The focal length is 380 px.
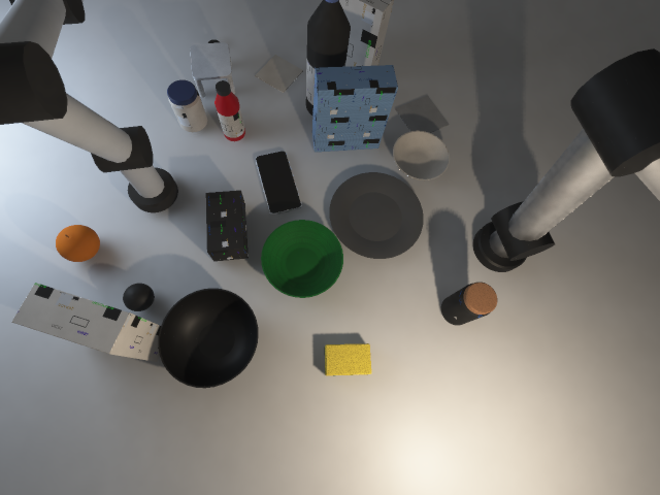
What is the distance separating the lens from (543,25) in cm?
115.6

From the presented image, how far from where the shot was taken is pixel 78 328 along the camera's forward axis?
57.7 cm

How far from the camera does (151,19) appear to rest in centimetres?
105.2

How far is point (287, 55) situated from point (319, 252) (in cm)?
57.6

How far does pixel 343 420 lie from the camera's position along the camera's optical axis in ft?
2.440

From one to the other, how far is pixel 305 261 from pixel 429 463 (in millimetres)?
466

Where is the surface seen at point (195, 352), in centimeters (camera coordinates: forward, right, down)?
(76.0, -26.7, 20.8)

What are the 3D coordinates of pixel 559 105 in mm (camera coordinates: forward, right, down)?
(1053, 631, -390)

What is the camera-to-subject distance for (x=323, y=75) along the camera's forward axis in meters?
0.761

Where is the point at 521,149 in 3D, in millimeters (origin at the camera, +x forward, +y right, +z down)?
(994, 497, -256)

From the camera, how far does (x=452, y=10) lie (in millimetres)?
1148

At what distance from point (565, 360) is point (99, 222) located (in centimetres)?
105.3

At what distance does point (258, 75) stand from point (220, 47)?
11.1 centimetres

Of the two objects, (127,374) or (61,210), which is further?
(61,210)

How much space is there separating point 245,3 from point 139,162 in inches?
26.89

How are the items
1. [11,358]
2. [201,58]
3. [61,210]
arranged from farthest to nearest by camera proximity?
1. [201,58]
2. [61,210]
3. [11,358]

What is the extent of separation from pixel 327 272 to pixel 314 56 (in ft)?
1.507

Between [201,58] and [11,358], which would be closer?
[11,358]

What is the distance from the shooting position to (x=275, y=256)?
0.832 meters

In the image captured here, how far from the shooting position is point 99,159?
67.8cm

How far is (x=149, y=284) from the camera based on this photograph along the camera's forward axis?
806 millimetres

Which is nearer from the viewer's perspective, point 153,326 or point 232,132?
point 153,326

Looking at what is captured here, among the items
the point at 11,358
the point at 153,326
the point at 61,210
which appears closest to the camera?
the point at 153,326
